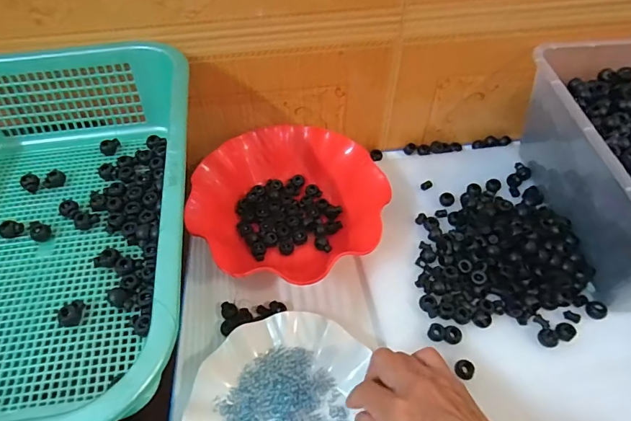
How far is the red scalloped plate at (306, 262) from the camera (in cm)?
51.6
